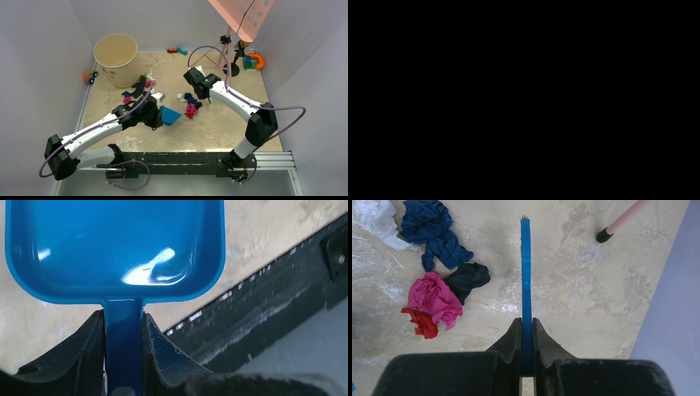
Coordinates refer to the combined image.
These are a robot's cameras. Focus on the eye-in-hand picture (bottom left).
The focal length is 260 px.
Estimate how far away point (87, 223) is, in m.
0.143
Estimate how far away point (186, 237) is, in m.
0.154
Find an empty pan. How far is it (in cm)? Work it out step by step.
Location: (115, 210)
Edges: (10, 270), (221, 270)
Span in pixels = 221 - 10 = 211 px
Actual span: about 10.7 cm
Depth = focal length * actual span / span in pixels = 260 * 10.7 / 211 = 13.2 cm
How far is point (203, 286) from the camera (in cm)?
13.8
